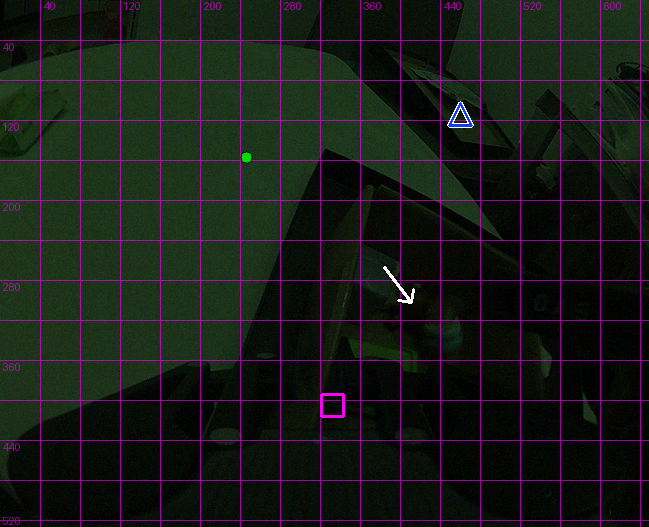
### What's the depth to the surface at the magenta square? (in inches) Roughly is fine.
7

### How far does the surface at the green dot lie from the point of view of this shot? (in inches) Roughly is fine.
12

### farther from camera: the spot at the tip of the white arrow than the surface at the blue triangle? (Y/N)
N.

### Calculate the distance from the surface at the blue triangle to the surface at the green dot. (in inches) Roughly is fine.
26

